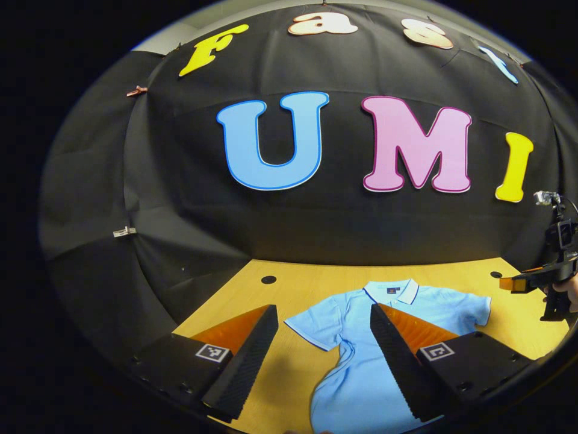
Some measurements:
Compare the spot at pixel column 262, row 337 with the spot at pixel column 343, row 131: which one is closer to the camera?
the spot at pixel column 262, row 337

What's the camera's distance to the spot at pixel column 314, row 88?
42.7 centimetres

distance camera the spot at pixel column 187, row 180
63.7 centimetres

